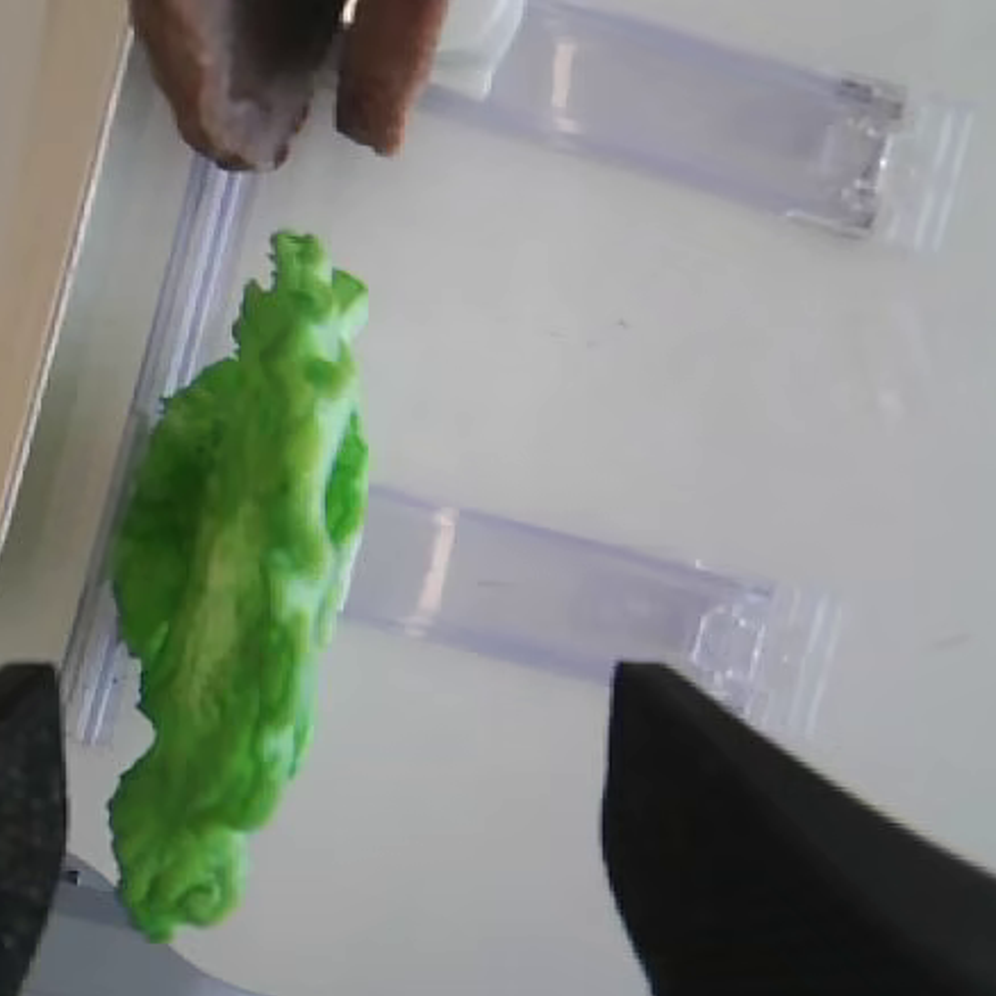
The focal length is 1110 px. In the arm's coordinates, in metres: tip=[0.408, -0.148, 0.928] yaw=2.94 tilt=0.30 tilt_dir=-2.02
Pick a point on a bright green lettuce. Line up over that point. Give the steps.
Bright green lettuce: at (212, 590)
Spot straight below the gripper: (320, 686)
Gap right in the picture ≈ -0.016 m
Gap up in the picture ≈ 0.002 m
Picture right, in the arm's axes = (cos(yaw), sin(yaw)) = (cos(2.94), sin(2.94)) = (-0.980, 0.200)
Picture up, in the arm's axes = (-sin(yaw), cos(yaw)) = (-0.200, -0.980)
Move = gap right * picture right + gap up * picture up = -0.016 * (-0.980, 0.200) + 0.002 * (-0.200, -0.980) = (0.015, -0.005) m
Target = tip + move = (0.408, -0.148) + (0.015, -0.005) = (0.423, -0.153) m
Distance to move = sqrt(0.015^2 + (-0.005)^2) = 0.016 m
Lined up already (within 0.02 m)? 0.016 < 0.02, so yes
